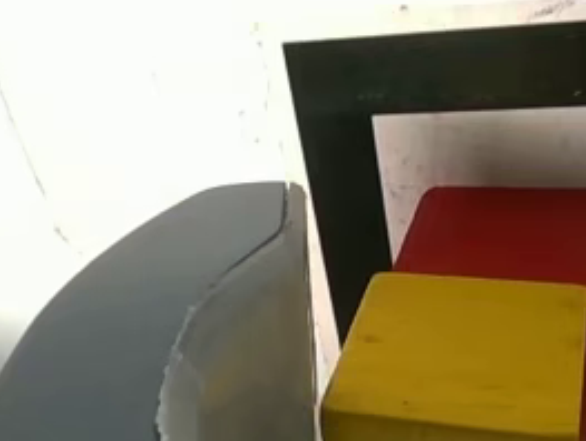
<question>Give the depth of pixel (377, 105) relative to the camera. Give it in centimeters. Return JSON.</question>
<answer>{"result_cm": 19.6}</answer>
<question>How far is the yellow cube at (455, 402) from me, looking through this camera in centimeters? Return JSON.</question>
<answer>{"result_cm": 13.2}</answer>
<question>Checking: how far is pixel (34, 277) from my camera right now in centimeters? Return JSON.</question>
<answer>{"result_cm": 25.9}</answer>
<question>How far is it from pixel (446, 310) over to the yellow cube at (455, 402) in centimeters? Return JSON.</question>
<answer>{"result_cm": 2.3}</answer>
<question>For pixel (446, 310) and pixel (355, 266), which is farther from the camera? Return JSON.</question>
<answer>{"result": "pixel (355, 266)"}</answer>
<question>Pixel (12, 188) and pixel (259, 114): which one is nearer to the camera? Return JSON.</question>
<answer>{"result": "pixel (259, 114)"}</answer>
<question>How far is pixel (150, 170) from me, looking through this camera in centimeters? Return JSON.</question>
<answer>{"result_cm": 22.5}</answer>
